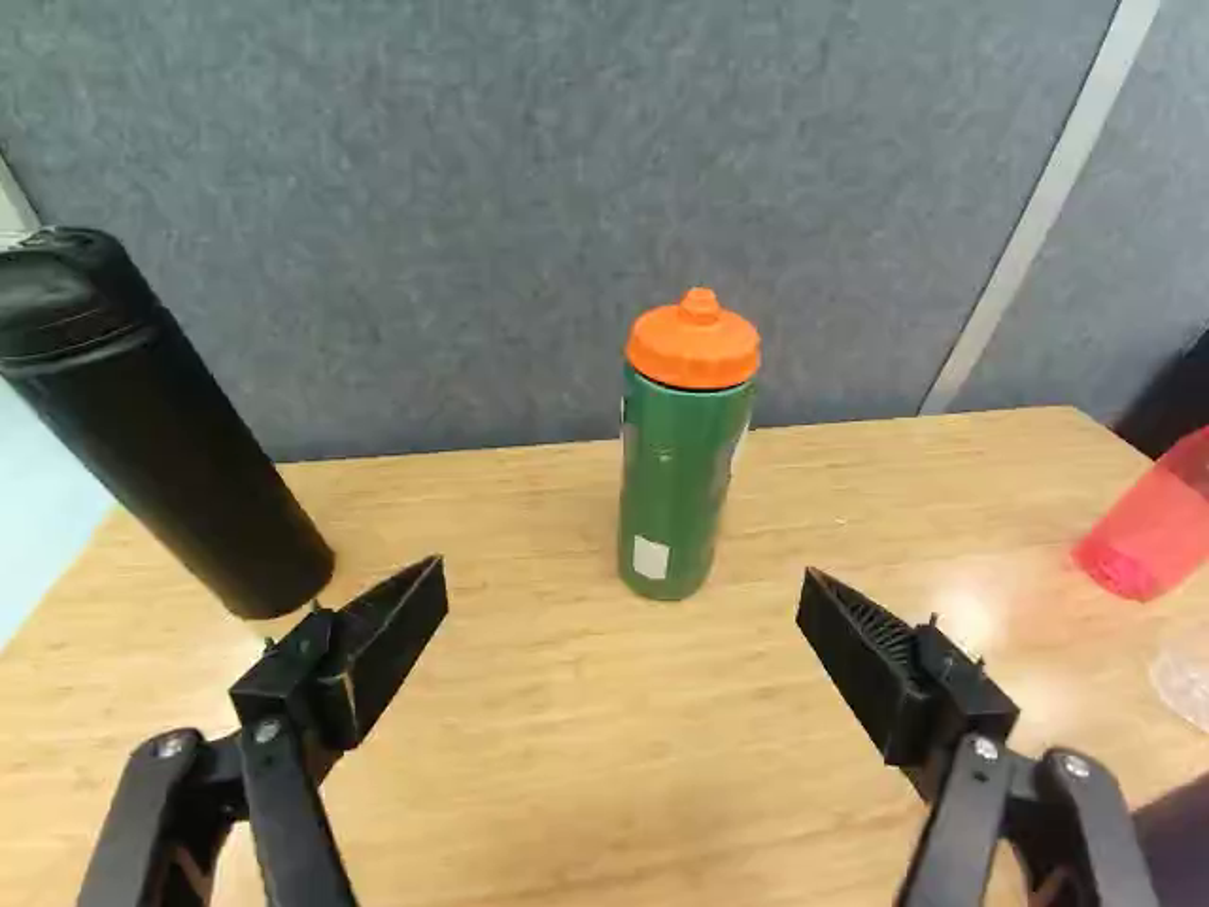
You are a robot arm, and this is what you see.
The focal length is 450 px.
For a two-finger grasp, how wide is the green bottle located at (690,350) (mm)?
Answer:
65 mm.
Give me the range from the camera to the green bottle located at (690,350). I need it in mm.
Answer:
223 mm.
